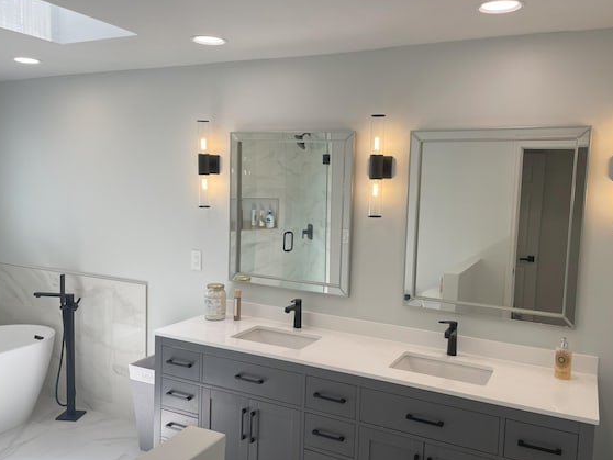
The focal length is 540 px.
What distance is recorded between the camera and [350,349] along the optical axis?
2.80 metres

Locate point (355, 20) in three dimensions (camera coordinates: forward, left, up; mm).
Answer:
(2386, -215, 919)

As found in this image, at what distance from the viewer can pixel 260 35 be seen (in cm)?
270

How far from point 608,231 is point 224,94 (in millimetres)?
2283

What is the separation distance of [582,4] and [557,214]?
92 cm

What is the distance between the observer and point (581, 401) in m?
2.18

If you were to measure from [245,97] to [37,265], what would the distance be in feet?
7.60

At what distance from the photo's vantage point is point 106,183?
3953 mm

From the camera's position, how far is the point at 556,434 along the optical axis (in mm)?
2095

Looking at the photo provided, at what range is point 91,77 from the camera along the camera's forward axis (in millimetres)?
3948

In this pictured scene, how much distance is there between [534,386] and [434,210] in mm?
979

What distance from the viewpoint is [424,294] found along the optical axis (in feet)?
9.40

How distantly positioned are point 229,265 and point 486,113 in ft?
5.86

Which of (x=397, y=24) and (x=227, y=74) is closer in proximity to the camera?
(x=397, y=24)

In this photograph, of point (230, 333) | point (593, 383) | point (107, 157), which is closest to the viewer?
point (593, 383)

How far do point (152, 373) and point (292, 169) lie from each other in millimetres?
1560

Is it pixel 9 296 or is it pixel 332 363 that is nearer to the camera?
pixel 332 363

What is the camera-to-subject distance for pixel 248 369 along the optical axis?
2793 mm

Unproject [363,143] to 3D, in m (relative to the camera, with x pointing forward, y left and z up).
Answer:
(2.99, -0.31, 0.48)

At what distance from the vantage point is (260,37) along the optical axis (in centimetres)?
274

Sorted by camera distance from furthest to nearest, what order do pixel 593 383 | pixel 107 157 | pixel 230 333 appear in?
pixel 107 157 > pixel 230 333 > pixel 593 383

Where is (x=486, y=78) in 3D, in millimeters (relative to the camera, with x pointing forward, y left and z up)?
(2652, -882, 745)

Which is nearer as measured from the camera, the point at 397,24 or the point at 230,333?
the point at 397,24
